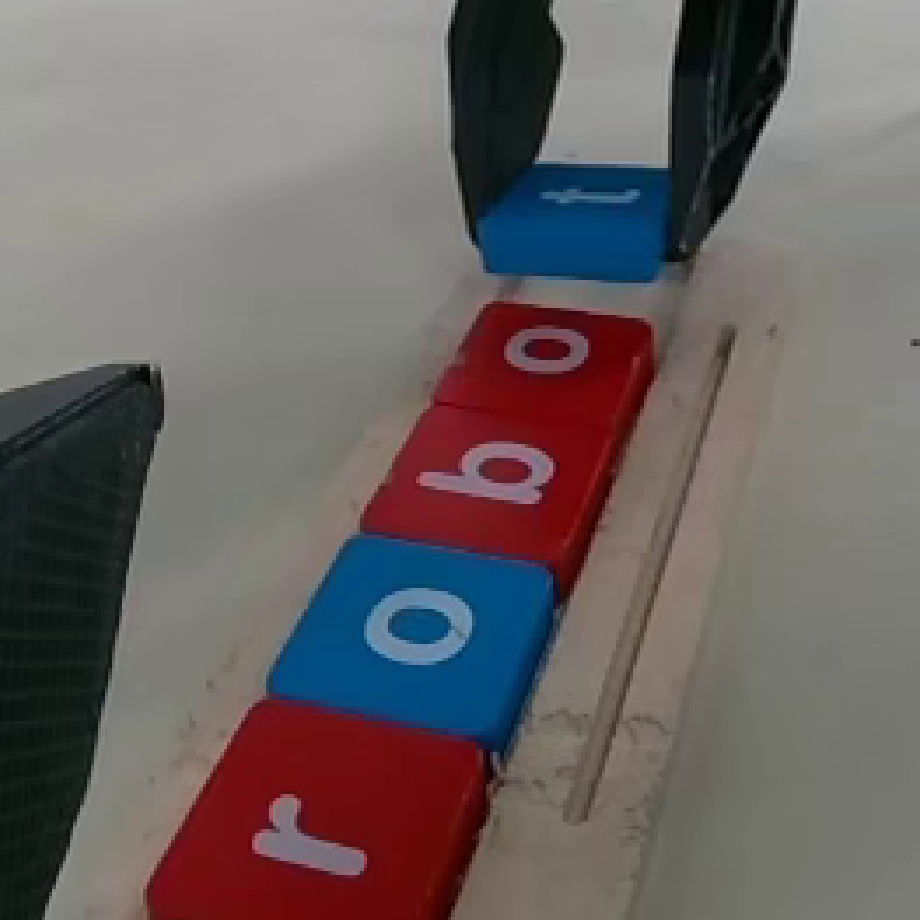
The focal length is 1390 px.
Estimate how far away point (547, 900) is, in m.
0.157
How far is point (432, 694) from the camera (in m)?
0.174
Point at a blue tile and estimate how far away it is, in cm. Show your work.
Location: (418, 634)
Edge pixels: (310, 605), (537, 665)
Span in the image = sqrt((537 - 310)^2 + (665 - 605)^2) = 235 px
Real span: about 3.3 cm
Distance from the camera = focal length * real span / span in the image = 1390 * 3.3 / 235 = 19.5 cm
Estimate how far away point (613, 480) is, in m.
0.218
